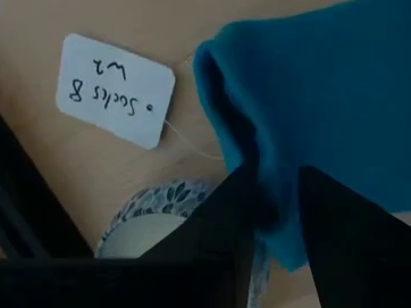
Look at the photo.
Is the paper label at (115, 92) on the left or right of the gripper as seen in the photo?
Left.
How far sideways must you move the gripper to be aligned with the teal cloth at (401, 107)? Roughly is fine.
Right 4 centimeters.
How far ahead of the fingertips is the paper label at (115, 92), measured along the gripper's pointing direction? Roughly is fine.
Around 4 centimeters.
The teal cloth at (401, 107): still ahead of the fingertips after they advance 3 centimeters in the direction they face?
No.
